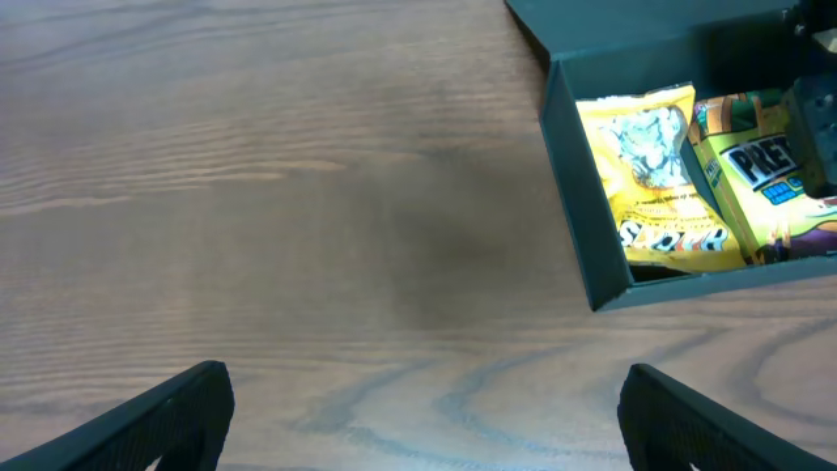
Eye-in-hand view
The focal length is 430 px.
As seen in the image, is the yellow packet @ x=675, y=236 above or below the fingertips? above
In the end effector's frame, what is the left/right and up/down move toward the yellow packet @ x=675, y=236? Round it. right by 18 cm / down by 6 cm
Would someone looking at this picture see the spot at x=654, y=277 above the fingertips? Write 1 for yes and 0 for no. 1
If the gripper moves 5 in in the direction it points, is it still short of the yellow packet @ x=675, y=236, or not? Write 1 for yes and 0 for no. 1
